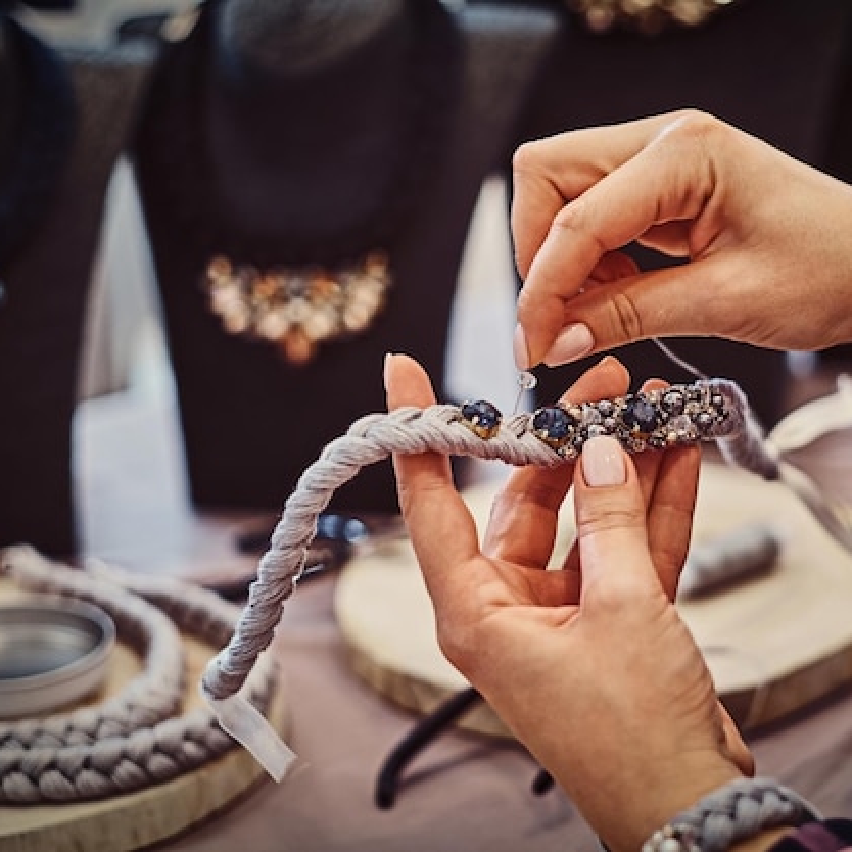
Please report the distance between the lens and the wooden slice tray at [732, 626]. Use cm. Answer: 92.3
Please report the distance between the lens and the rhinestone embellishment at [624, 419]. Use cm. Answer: 71.5
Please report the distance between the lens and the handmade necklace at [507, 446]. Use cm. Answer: 70.4
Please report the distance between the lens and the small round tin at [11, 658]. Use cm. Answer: 83.3
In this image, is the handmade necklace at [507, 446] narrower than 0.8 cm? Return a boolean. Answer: false
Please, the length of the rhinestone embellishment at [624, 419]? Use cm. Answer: 9.0
